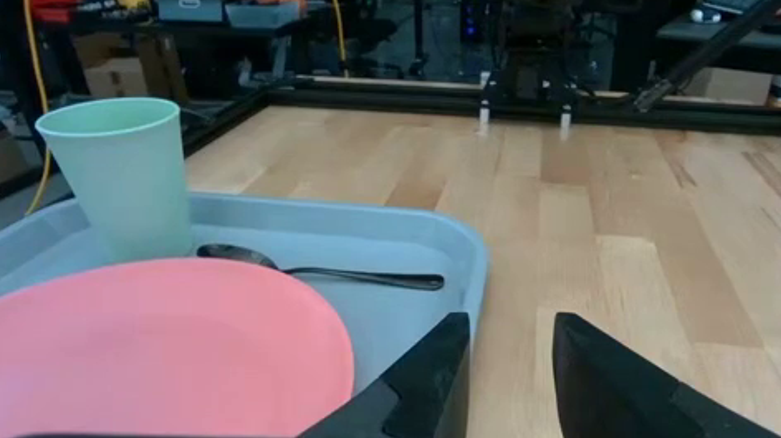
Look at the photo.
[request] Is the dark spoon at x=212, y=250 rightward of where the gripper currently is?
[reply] no
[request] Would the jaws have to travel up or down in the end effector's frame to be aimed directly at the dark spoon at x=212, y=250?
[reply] Move the gripper down.
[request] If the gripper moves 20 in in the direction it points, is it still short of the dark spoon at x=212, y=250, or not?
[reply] no
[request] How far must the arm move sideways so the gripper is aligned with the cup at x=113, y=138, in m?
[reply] Something like 0.224 m left.
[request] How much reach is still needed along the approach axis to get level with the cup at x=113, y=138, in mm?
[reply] Roughly 231 mm ahead of the tips.
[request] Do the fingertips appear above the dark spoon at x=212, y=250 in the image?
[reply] No.
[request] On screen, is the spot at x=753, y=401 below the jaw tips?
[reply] Yes.
